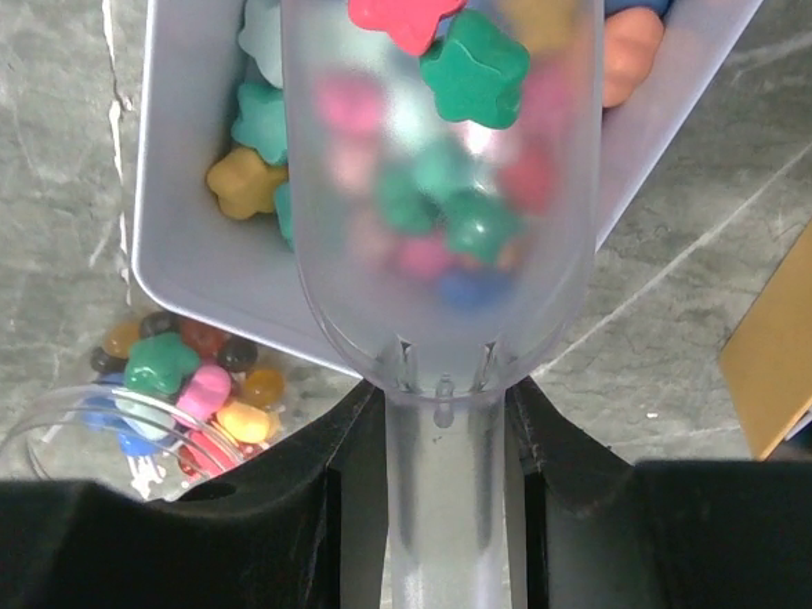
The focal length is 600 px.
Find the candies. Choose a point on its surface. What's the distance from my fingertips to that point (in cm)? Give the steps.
Where the fingertips would meet: at (451, 379), depth ≈ 14.9 cm
Candies: at (471, 65), depth ≈ 10.0 cm
Forward = object depth - fingertip depth = 10.0 - 14.9 = -4.9 cm
Right of the fingertips ≈ 0.5 cm
Down from the fingertips ≈ -5.8 cm
Distance = √(forward² + right² + down²) = √((-4.9)² + 0.5² + (-5.8)²) = 7.6 cm
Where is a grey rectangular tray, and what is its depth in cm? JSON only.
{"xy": [174, 252], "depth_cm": 15.3}
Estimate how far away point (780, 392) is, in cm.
17.8
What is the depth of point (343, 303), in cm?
11.5
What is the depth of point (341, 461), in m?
0.096
